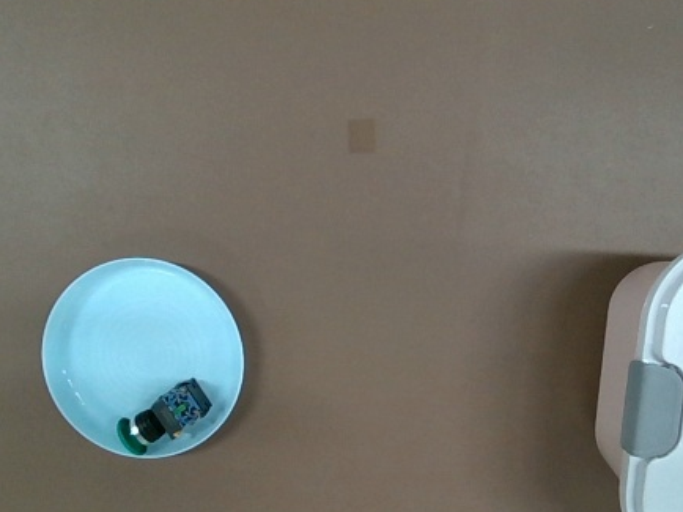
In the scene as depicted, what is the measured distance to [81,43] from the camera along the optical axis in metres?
0.56

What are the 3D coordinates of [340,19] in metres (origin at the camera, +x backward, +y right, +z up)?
(-0.545, 0.000, 0.202)

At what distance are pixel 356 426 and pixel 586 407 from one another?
0.701ft

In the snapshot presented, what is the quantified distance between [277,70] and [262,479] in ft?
1.23

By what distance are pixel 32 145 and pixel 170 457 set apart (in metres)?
0.31

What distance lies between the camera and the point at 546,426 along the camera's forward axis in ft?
1.80

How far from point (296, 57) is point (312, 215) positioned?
0.14 metres

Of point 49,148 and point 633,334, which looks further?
point 49,148

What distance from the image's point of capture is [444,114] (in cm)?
54.3

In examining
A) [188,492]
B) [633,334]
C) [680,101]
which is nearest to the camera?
[633,334]

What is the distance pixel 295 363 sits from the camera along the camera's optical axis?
56.0 cm

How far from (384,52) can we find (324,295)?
218 millimetres

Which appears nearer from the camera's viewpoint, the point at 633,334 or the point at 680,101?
the point at 633,334

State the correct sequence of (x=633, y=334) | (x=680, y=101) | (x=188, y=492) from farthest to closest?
1. (x=188, y=492)
2. (x=680, y=101)
3. (x=633, y=334)

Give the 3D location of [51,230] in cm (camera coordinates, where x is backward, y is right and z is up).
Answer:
(-56.6, -26.6, 2.2)

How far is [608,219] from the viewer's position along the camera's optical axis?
0.54 metres

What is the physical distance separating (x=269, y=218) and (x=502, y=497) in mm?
339

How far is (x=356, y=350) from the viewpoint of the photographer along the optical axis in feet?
1.82

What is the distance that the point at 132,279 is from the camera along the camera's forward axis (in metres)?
0.56

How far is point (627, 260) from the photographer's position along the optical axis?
1.771ft

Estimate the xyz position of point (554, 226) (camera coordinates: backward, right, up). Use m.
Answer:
(-0.542, 0.190, 0.026)

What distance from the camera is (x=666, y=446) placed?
393 mm
